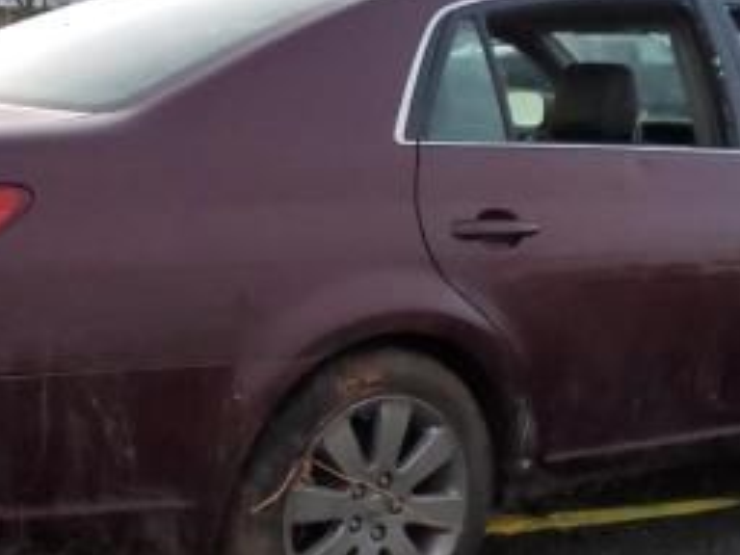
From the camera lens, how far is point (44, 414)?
303cm

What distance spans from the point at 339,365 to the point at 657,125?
1297 mm

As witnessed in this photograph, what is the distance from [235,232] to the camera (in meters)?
3.25

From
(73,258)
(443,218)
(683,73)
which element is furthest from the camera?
(683,73)

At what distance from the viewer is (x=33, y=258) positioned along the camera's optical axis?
3008mm

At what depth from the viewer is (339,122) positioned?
3.49 meters

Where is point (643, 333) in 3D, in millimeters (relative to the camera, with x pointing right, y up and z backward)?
(678, -140, -3979)

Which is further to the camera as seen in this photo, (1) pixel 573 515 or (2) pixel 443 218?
(1) pixel 573 515

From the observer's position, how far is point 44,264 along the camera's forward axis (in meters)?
3.02

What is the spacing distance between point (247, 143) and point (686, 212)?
131 cm

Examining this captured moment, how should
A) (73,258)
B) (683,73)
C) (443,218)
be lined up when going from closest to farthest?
(73,258) < (443,218) < (683,73)

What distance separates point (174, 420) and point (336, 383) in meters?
0.40

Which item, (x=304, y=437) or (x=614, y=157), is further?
(x=614, y=157)

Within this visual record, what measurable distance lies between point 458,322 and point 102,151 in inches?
35.5

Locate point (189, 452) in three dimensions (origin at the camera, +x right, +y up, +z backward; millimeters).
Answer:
(-360, -349, -3202)

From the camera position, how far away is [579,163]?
391 cm

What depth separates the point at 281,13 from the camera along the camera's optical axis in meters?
3.70

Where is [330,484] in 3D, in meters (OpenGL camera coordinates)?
(-0.08, -0.45, -3.48)

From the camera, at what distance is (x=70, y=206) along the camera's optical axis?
121 inches

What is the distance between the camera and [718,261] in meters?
4.14

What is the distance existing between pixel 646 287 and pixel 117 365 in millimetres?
1463

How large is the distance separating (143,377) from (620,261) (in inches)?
52.3
